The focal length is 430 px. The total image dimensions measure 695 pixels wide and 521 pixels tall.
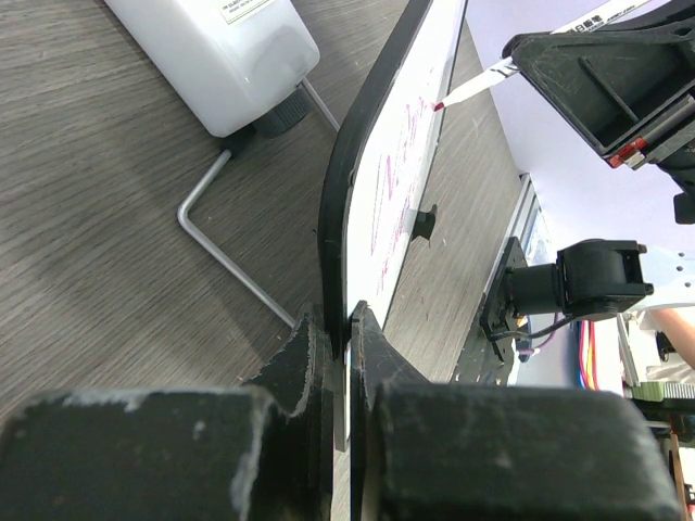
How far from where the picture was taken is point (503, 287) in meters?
0.533

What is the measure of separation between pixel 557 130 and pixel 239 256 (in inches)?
25.45

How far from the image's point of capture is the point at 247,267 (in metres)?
0.238

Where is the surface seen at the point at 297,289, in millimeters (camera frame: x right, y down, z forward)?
(-32, 16, 266)

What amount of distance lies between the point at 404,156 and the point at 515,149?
650 millimetres

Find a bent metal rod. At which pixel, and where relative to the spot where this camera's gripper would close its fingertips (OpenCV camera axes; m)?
[231, 265], offset (-0.059, -0.017, 0.079)

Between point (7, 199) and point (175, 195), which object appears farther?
point (175, 195)

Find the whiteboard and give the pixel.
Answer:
(401, 186)

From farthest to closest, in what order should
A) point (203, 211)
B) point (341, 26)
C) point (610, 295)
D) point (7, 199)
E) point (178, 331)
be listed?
point (610, 295) > point (341, 26) > point (203, 211) > point (178, 331) > point (7, 199)

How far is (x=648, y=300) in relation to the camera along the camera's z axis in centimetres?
44.6

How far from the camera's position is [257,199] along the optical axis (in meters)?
0.252

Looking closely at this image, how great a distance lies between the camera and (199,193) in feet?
0.718

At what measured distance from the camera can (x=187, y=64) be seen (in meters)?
0.202

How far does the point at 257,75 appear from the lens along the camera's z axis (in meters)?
0.209

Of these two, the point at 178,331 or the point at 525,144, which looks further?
the point at 525,144

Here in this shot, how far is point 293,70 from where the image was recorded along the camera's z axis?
0.230 meters

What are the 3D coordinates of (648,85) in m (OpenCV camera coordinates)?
(0.167, -0.099, 0.234)

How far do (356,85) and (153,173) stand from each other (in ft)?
0.715
